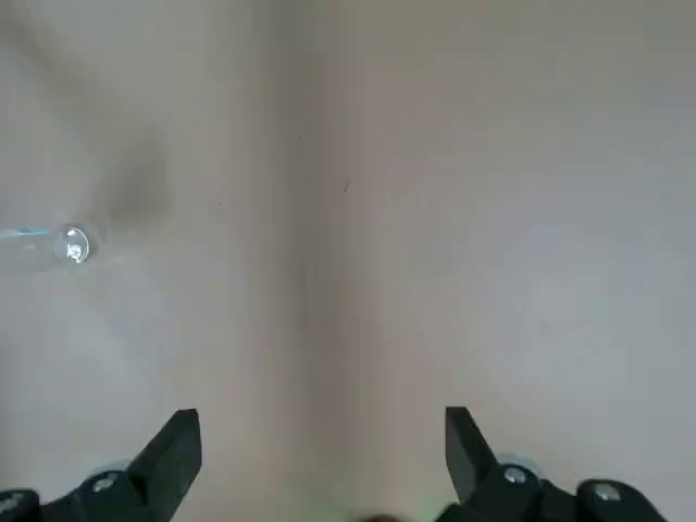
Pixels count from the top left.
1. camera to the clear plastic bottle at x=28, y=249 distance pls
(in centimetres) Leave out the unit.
65.4
